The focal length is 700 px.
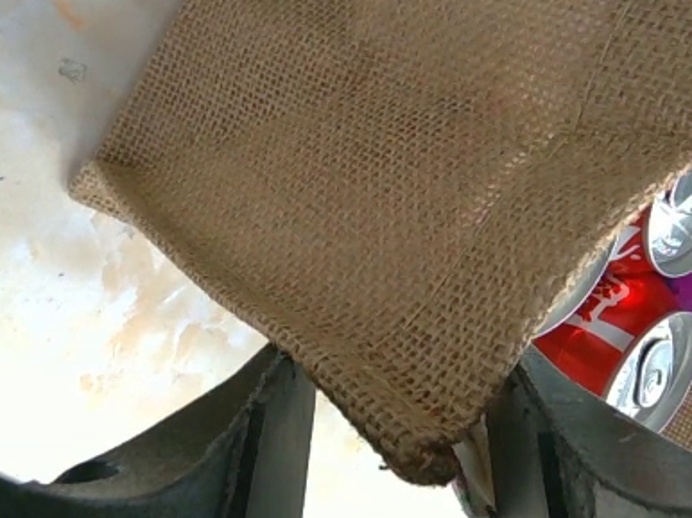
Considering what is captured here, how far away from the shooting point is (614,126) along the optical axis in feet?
0.38

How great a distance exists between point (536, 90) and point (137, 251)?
14.6cm

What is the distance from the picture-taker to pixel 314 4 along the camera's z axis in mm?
178

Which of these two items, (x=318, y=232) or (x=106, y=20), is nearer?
(x=318, y=232)

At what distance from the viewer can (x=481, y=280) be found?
117 mm

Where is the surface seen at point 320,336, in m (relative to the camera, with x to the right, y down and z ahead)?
(-0.004, 0.014, 0.127)

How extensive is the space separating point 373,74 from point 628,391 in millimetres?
125

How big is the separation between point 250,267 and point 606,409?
80mm

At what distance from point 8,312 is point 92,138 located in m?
0.06

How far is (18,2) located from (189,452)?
0.15 meters

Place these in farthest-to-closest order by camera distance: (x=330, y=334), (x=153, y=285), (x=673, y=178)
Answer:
1. (x=153, y=285)
2. (x=330, y=334)
3. (x=673, y=178)

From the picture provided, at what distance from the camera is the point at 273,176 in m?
0.16

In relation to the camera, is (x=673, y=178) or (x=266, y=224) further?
(x=266, y=224)

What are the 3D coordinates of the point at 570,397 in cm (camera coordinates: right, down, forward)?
(3.2, 2.0, 9.8)

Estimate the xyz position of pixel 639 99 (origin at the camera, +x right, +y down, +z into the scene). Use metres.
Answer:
(0.050, -0.027, 0.114)

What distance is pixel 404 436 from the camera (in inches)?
4.22

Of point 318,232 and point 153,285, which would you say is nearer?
point 318,232

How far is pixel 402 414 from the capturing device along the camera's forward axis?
11.0 centimetres

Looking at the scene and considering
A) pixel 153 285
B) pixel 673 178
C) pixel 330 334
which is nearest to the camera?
pixel 673 178

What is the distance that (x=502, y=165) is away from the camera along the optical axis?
0.413ft

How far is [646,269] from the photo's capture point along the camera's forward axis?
20.5cm

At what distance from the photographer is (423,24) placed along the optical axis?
151 millimetres

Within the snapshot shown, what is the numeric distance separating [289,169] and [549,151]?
0.197 feet
